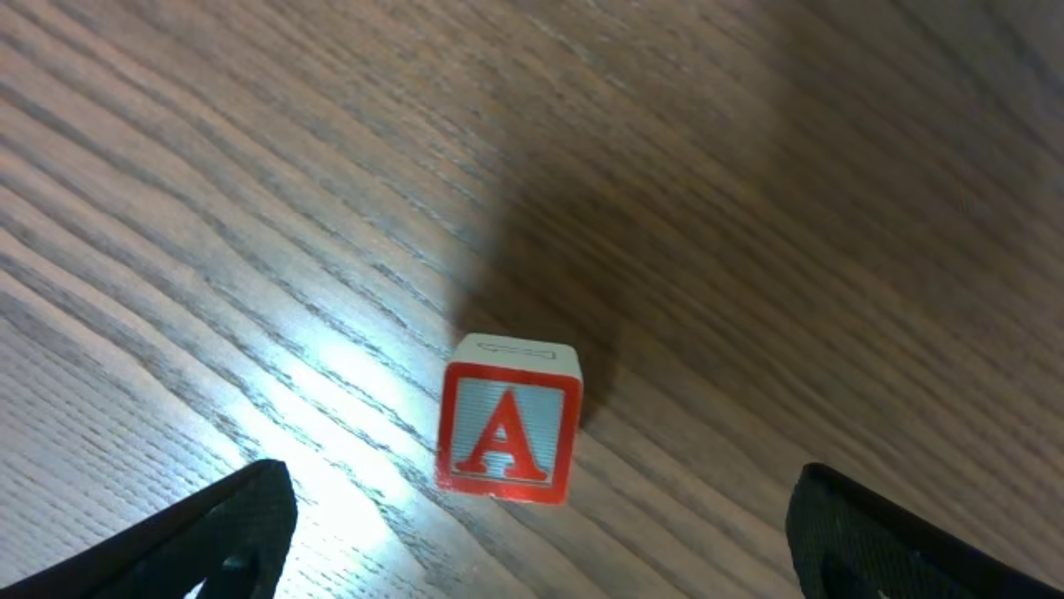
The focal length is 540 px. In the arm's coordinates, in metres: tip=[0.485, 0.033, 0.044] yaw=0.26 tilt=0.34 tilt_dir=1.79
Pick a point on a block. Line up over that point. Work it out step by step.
Block: at (511, 380)
Going straight down, the gripper lands at: (529, 445)
Offset right in the picture ≈ -0.004 m
Offset up in the picture ≈ 0.015 m
Picture right, in the arm's axes = (cos(yaw), sin(yaw)) = (cos(0.26), sin(0.26)) = (0.966, 0.257)
Picture up, in the arm's axes = (-sin(yaw), cos(yaw)) = (-0.257, 0.966)
Move = offset right · picture right + offset up · picture up = -0.004 · (0.966, 0.257) + 0.015 · (-0.257, 0.966) = (-0.008, 0.013) m
Goal = tip + move = (0.485, 0.033) + (-0.008, 0.013) = (0.477, 0.046) m
Distance to move = √((-0.008)² + 0.013²) = 0.015 m
Lined up before moving (within 0.02 m)? 0.015 < 0.02, so yes
